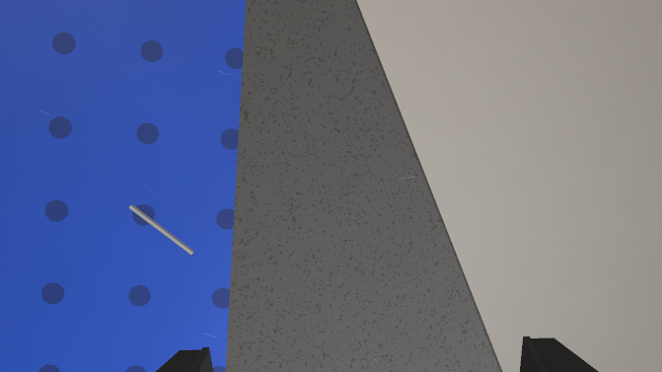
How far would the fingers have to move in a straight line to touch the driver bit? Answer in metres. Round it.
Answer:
0.20
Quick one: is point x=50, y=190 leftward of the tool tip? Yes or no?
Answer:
Yes.
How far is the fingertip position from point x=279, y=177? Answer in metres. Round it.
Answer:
0.19
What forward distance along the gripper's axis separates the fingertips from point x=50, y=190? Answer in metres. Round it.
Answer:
0.16
